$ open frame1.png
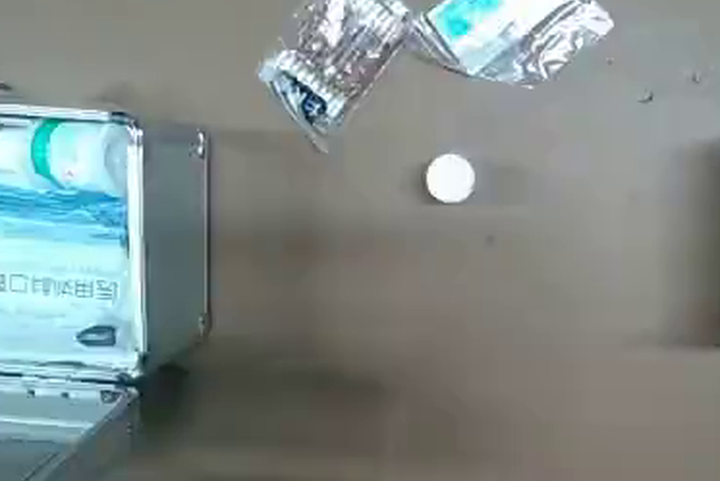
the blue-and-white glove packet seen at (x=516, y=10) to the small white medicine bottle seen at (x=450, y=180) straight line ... 125 millimeters.
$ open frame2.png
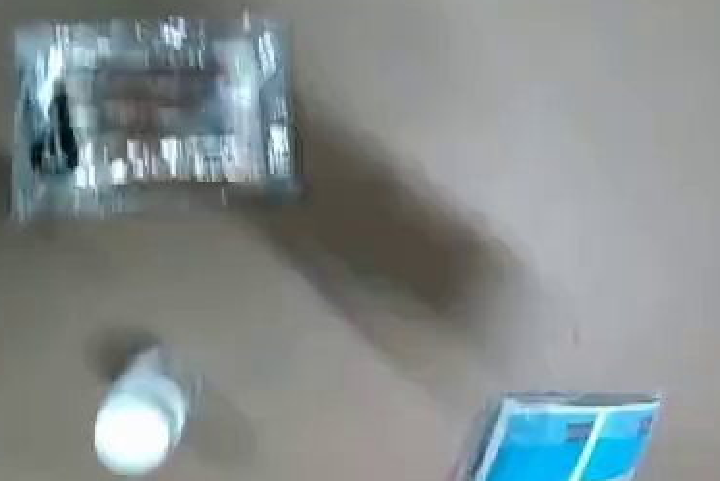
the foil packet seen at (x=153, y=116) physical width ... 65 millimeters.
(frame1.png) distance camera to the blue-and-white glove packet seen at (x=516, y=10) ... 516 millimeters.
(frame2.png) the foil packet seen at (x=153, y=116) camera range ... 303 millimeters.
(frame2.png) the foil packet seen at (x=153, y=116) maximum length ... 111 millimeters.
